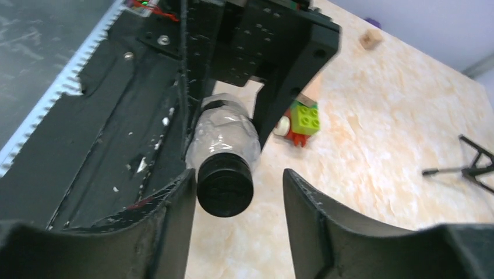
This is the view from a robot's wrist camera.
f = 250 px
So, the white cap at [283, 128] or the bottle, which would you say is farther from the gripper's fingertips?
the white cap

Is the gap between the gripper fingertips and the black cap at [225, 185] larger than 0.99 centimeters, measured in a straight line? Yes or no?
yes

